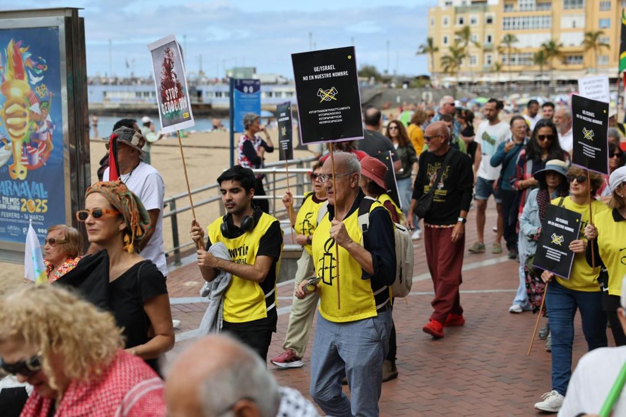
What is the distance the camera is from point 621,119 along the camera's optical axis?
30891 millimetres

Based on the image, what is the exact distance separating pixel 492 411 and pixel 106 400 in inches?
155

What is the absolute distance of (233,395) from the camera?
200 cm

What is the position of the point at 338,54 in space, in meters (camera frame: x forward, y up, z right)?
(5.10, 0.96, 0.16)

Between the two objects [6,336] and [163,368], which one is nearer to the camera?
[6,336]

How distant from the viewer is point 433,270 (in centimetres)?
824

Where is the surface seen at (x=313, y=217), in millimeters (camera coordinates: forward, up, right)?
(6828, -79, 7)

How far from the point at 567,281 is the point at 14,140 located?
175 inches

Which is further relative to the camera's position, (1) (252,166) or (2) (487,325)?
(1) (252,166)

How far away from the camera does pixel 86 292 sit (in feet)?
11.8

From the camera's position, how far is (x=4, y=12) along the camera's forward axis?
650 centimetres

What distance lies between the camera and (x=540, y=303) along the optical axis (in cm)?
714

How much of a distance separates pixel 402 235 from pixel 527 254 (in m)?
2.64

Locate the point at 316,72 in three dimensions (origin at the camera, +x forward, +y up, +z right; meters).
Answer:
(5.18, 0.86, 0.02)

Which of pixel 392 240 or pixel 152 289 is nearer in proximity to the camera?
pixel 152 289

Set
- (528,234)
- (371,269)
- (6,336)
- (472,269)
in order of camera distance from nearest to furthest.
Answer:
(6,336) → (371,269) → (528,234) → (472,269)

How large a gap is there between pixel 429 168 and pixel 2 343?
238 inches

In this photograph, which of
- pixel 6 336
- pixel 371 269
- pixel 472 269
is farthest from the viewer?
pixel 472 269

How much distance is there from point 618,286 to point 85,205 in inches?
136

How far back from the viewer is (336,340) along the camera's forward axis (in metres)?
4.81

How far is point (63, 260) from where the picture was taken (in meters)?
5.23

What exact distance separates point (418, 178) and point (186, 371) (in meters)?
6.44

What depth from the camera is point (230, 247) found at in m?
5.15
